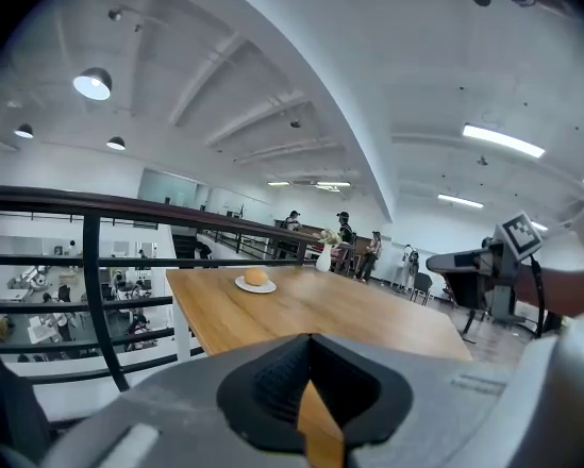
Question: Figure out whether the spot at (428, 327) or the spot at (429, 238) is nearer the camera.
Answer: the spot at (428, 327)

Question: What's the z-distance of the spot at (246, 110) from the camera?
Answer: 11.3 feet

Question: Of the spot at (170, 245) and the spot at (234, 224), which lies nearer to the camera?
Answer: the spot at (234, 224)

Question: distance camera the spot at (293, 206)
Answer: 21.4 feet

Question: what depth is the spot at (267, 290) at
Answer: 1.8 feet

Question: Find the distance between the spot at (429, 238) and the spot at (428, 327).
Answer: 16.9 feet

